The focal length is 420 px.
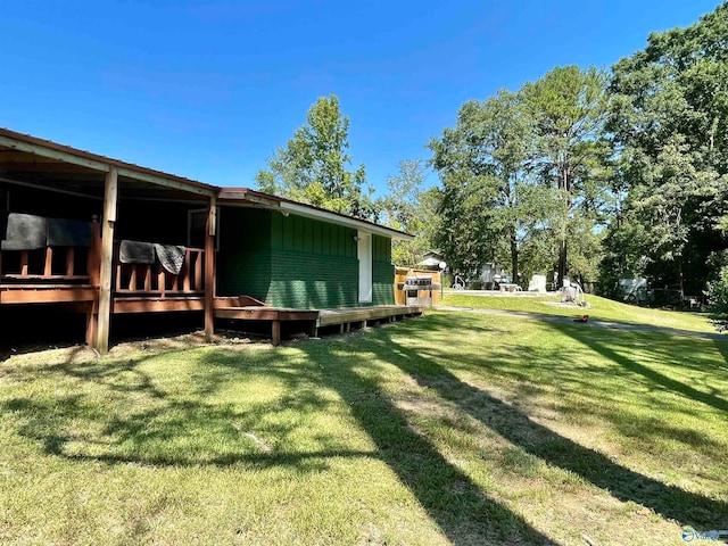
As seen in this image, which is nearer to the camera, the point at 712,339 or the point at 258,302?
the point at 258,302

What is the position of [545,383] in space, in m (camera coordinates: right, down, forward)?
(2.18, 1.33, 5.08)

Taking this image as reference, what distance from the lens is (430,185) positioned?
34.9 meters

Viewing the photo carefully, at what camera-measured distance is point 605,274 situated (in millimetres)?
28688

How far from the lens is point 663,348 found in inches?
312

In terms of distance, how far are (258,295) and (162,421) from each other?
4.72m

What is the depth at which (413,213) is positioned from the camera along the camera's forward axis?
1362 inches

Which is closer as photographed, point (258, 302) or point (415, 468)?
point (415, 468)

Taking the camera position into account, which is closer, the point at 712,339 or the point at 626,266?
the point at 712,339

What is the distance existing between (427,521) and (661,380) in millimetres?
4761

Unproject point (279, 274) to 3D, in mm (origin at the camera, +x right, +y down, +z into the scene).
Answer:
(-1638, 33, 8180)

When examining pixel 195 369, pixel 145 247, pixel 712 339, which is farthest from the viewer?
pixel 712 339

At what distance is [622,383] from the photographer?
205 inches

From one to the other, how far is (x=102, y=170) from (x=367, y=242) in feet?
23.0

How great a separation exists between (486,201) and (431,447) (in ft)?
81.0

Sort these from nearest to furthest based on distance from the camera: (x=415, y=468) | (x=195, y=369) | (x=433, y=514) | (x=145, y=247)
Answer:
(x=433, y=514) → (x=415, y=468) → (x=195, y=369) → (x=145, y=247)

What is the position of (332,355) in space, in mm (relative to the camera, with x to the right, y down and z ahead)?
(-465, 1225, 6285)

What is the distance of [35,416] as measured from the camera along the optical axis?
3.43 metres

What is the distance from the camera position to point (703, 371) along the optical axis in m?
6.08

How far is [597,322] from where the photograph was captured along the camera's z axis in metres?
12.1

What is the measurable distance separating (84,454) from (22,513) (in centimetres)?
69

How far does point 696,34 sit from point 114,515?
33.2m

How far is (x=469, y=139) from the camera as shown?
27.7 meters
